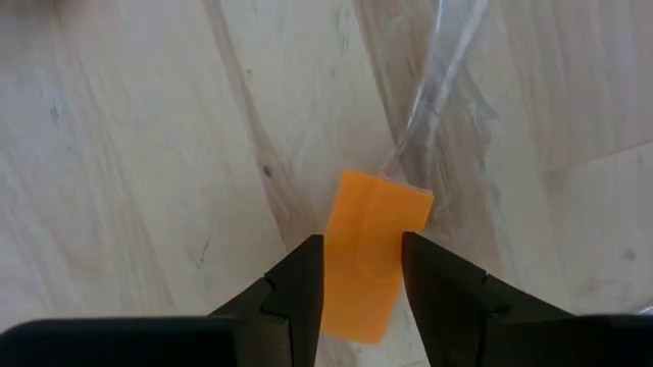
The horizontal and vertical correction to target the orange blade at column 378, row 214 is 0.6 cm right and 0.9 cm up.
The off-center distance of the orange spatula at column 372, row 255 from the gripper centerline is 0.5 cm right.
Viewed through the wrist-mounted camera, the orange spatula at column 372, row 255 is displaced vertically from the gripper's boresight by 0.5 cm down.
